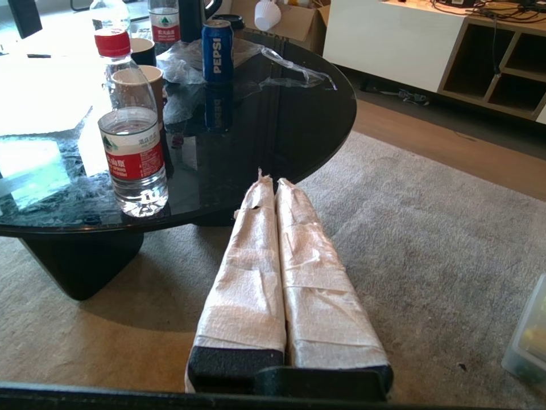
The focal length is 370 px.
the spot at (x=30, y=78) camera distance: 70.7 centimeters
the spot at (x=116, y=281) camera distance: 85.8 centimeters
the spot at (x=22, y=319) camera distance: 75.6 centimeters
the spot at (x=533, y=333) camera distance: 80.2 centimeters
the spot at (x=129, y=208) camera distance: 41.7 centimeters
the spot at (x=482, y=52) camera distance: 151.0 centimeters
